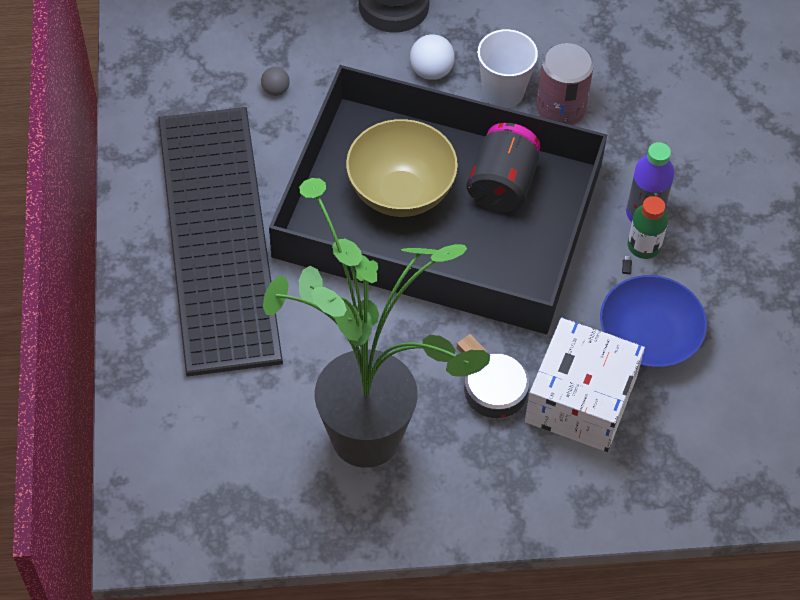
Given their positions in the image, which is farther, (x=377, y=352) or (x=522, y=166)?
(x=522, y=166)

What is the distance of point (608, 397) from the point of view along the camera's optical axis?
2229mm

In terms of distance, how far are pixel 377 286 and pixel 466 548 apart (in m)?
0.407

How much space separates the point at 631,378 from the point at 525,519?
227mm

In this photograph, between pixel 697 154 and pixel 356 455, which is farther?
pixel 697 154

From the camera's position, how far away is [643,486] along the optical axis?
2.255 m

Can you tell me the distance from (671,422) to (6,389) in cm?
126.5

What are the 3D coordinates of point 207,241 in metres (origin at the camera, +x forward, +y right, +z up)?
(2.423, -0.268, 0.082)

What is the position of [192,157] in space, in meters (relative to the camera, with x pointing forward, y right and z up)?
(2.502, -0.299, 0.205)

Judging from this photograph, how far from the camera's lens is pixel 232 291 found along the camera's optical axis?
238.1cm

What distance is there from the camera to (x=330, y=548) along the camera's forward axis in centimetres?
220.2

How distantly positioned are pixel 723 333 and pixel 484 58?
1.772 ft

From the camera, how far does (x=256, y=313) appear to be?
236.7cm

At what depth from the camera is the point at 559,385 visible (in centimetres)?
223.7

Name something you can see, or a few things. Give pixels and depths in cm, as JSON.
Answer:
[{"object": "can", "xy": [498, 387], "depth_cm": 228.8}]

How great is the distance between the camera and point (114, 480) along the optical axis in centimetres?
224.7

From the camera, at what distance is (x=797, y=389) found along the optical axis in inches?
91.89

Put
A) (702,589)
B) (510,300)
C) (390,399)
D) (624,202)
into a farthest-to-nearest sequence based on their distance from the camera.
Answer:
(702,589), (624,202), (510,300), (390,399)
